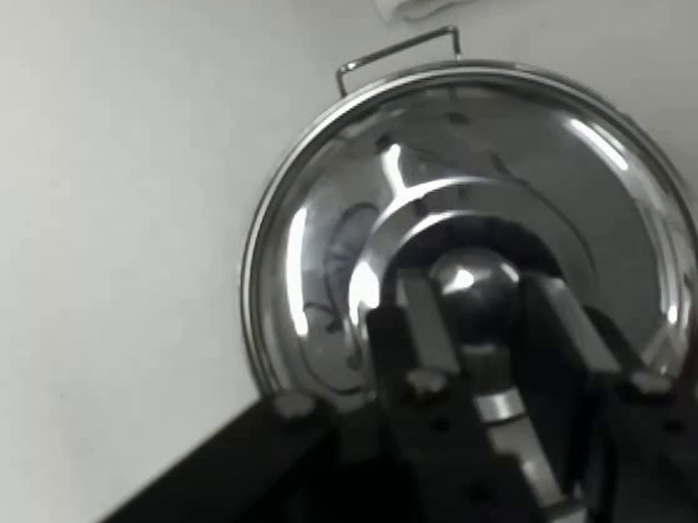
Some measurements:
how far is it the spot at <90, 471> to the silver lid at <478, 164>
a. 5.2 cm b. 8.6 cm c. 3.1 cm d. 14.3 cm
d
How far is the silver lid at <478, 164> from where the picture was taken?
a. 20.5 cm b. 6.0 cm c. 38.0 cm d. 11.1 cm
a
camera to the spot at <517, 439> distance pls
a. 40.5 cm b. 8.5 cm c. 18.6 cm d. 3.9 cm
c
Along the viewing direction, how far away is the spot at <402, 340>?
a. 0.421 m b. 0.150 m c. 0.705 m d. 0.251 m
b
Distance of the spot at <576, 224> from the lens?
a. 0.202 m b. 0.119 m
a
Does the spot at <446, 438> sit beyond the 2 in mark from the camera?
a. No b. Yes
b
